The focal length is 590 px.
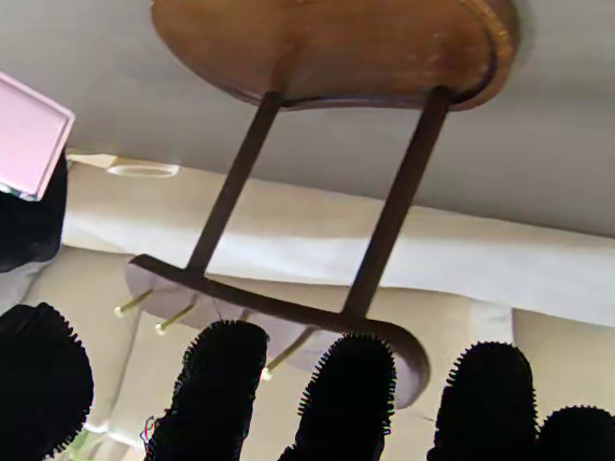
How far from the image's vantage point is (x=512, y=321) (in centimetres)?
47.2

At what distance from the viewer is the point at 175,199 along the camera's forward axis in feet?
2.445

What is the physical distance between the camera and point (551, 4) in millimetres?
298

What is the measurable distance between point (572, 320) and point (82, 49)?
47.0cm

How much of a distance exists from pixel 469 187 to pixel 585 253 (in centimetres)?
9.9

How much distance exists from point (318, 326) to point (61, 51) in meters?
0.409

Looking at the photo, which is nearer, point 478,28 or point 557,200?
point 478,28

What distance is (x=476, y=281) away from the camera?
0.498 metres

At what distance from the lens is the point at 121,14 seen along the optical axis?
0.455 meters

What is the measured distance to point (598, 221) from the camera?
1.540ft

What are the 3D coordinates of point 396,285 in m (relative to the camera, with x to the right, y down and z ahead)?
(0.078, 0.051, 0.536)

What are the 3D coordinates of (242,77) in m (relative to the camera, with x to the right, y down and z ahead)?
(-0.049, -0.110, 0.445)

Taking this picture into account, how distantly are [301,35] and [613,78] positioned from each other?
0.169 meters

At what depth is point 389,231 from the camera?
0.341 m

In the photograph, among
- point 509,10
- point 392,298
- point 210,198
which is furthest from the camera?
point 210,198

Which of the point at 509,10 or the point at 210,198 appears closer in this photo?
the point at 509,10

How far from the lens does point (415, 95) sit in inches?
15.04

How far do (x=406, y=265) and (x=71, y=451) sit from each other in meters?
0.402

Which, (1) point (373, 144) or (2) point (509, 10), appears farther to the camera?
(1) point (373, 144)

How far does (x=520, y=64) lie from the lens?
0.343m

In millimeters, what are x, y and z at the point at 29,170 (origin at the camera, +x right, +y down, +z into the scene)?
(-95, -20, 197)

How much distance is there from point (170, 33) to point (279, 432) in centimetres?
31.9

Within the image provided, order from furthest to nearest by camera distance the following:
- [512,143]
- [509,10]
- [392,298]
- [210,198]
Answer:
1. [210,198]
2. [392,298]
3. [512,143]
4. [509,10]
